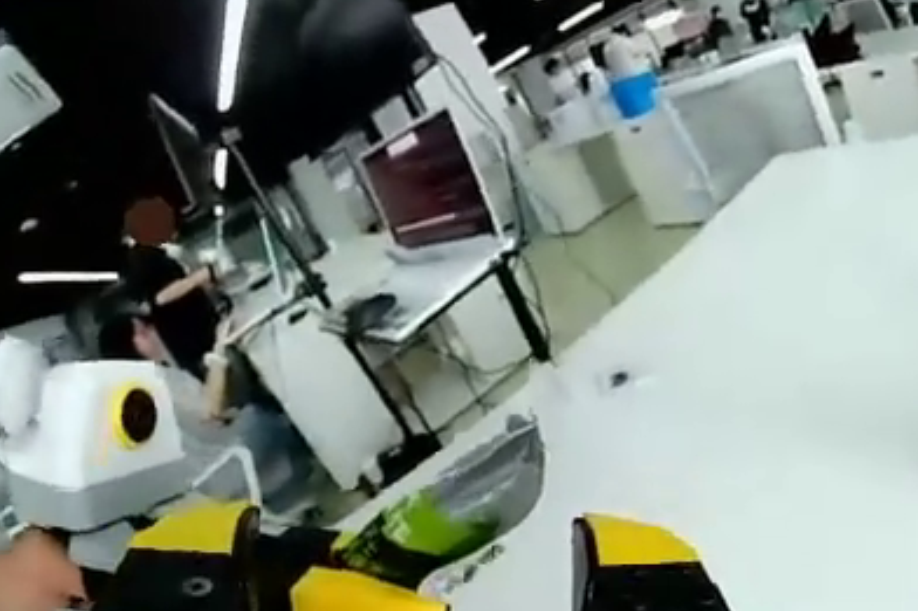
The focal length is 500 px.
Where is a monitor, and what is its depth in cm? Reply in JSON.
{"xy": [422, 176], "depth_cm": 85.0}
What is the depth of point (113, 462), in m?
0.15
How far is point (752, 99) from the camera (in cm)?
89.3
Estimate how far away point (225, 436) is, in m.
1.51
